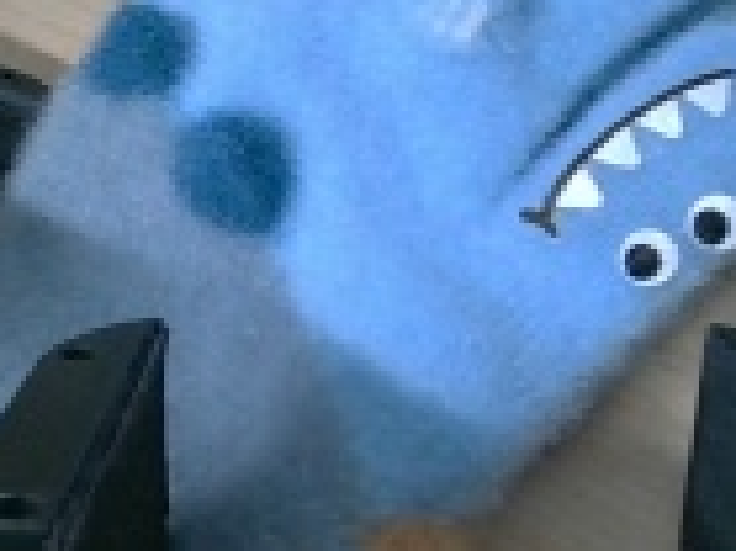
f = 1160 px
How far away does the surface at [452, 161] sit from the point where this was shot (inches)?
~5.1 inches.
Which is closer to the camera if you compare the surface at [383, 521] and the surface at [728, 447]?
The surface at [728, 447].
Does the surface at [214, 34] lie beyond 2 inches of the camera?
Yes.
Quick one: depth of the surface at [45, 463] (inches)?
~2.9 inches.
distance camera the surface at [368, 415]
Measure in inches.
~4.7 inches.
Distance from the surface at [214, 34] to the surface at [452, 161] (inches)?
~1.3 inches.
